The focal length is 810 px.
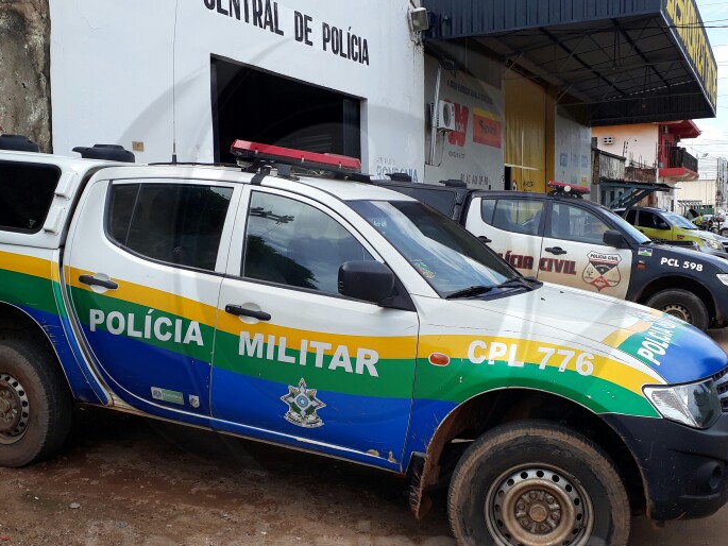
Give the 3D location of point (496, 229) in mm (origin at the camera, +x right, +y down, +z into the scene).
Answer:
(1595, -514, 9894)

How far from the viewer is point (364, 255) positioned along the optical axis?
4.18 metres

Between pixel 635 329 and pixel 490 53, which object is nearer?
pixel 635 329

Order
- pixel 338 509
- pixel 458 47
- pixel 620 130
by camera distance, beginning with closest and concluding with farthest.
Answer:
pixel 338 509 → pixel 458 47 → pixel 620 130

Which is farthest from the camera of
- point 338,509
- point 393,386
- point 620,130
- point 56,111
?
point 620,130

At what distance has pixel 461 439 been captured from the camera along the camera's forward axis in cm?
441

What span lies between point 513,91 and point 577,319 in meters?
20.3

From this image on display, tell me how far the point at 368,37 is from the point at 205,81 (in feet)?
16.1

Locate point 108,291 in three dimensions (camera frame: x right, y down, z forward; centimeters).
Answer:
(-148, 11, 462)

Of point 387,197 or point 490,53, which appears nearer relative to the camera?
point 387,197

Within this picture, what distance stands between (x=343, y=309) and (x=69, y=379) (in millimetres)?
1906

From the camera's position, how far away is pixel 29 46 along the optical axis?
7.72m

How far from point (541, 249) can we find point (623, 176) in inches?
1396

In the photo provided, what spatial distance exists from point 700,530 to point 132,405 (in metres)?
3.30

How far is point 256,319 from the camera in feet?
13.8

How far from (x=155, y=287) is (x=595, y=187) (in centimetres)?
2925

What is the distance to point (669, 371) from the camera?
147 inches

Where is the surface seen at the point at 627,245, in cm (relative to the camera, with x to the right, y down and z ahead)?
(317, -32, 995)

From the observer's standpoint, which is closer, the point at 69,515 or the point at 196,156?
the point at 69,515

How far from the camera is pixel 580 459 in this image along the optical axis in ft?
11.9

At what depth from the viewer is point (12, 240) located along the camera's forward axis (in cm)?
488

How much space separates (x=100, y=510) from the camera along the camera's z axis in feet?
14.8

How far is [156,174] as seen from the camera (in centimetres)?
479
